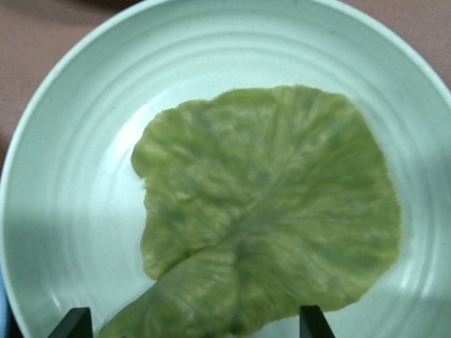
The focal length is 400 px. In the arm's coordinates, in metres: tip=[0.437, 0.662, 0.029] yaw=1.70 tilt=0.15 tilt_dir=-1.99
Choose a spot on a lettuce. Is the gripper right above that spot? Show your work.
Lettuce: pixel (272, 210)
Going straight down, the gripper lands at: (196, 315)
Error right in the picture ≈ 0.031 m
Error up in the picture ≈ 0.041 m
Picture right, in the arm's axes = (cos(yaw), sin(yaw)) = (cos(1.70), sin(1.70)) = (-0.129, 0.992)
Picture up, in the arm's axes = (-sin(yaw), cos(yaw)) = (-0.992, -0.129)
Move = error right · picture right + error up · picture up = 0.031 · (-0.129, 0.992) + 0.041 · (-0.992, -0.129) = (-0.045, 0.025) m
Target = tip + move = (0.437, 0.662) + (-0.045, 0.025) = (0.392, 0.687) m
Distance to move = √((-0.045)² + 0.025²) = 0.051 m
Lined up (within 0.02 m)? 0.051 ≥ 0.02, so no
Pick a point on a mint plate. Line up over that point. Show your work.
Mint plate: pixel (44, 188)
Going straight down, the gripper lands at: (196, 315)
Error right in the picture ≈ -0.065 m
Error up in the picture ≈ 0.052 m
Picture right, in the arm's axes = (cos(yaw), sin(yaw)) = (cos(1.70), sin(1.70)) = (-0.129, 0.992)
Picture up, in the arm's axes = (-sin(yaw), cos(yaw)) = (-0.992, -0.129)
Move = error right · picture right + error up · picture up = -0.065 · (-0.129, 0.992) + 0.052 · (-0.992, -0.129) = (-0.043, -0.071) m
Target = tip + move = (0.437, 0.662) + (-0.043, -0.071) = (0.394, 0.591) m
Distance to move = √((-0.043)² + (-0.071)²) = 0.083 m
Lined up to begin with (within 0.02 m)? 0.083 ≥ 0.02, so no
